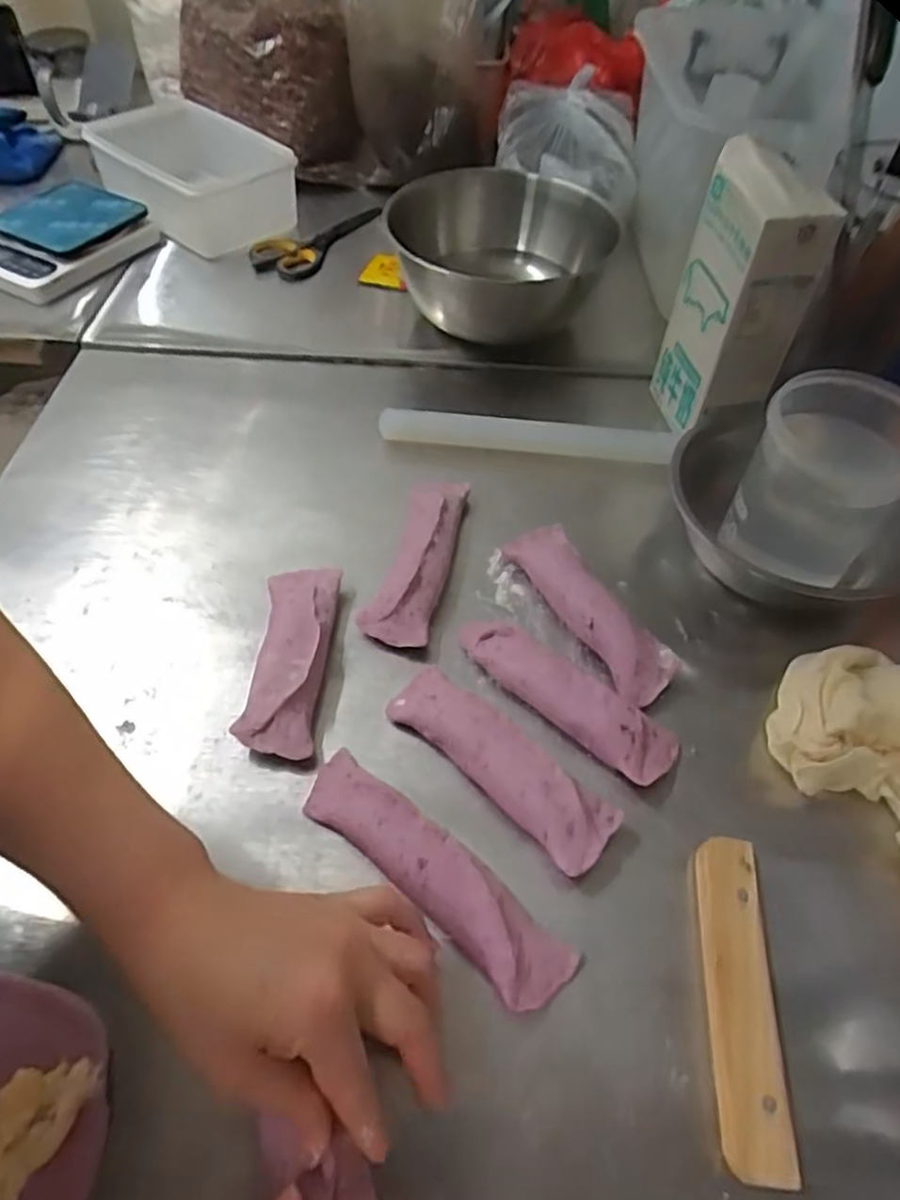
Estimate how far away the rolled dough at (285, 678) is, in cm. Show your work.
Edge pixels: (301, 570), (271, 757)
Physical size across the line of sight ≈ 12.4 cm
Apparent size = √((301 - 271)² + (757 - 570)²) = 189 px
Focal length ≈ 700 px
Distance = focal length · physical size / apparent size = 700 · 12.4 / 189 = 45.9 cm
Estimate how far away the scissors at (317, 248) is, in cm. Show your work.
Edge pixels: (248, 255), (381, 213)
Physical size across the line of sight ≈ 16.1 cm
Apparent size = √((381 - 248)² + (255 - 213)²) = 139 px
Distance = focal length · physical size / apparent size = 700 · 16.1 / 139 = 81.1 cm
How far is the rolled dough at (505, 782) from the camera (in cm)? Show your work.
Edge pixels: (410, 682), (602, 852)
Physical size across the line of sight ≈ 15.2 cm
Apparent size = √((602 - 410)² + (852 - 682)²) = 256 px
Distance = focal length · physical size / apparent size = 700 · 15.2 / 256 = 41.6 cm
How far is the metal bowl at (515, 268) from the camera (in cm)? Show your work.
Edge pixels: (384, 227), (620, 227)
Physical size across the line of sight ≈ 22.8 cm
Apparent size = 620 - 384 = 236 px
Distance = focal length · physical size / apparent size = 700 · 22.8 / 236 = 67.6 cm
